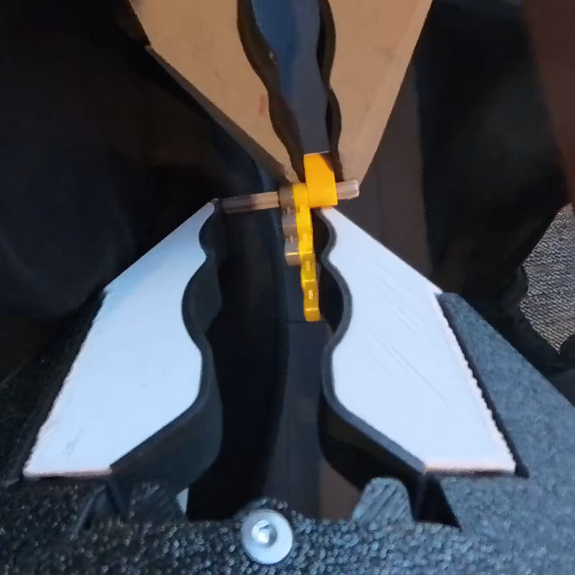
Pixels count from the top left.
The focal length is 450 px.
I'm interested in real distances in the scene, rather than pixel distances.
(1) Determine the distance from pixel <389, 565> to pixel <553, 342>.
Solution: Taking depth into account, pixel <389, 565> and pixel <553, 342> are 89.6 centimeters apart.
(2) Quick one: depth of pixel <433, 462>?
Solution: The depth of pixel <433, 462> is 6.7 centimeters.
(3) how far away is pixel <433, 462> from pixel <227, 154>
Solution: The real-world distance between pixel <227, 154> and pixel <433, 462> is approximately 11.0 centimeters.
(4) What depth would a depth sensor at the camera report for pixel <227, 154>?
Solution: From where the picture was taken, pixel <227, 154> is about 14.2 centimeters away.
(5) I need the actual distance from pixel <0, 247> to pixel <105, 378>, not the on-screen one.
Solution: Going straight from pixel <0, 247> to pixel <105, 378> covers 2.9 centimeters.
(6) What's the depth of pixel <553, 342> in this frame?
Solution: Pixel <553, 342> sits 82.3 centimeters from the camera.
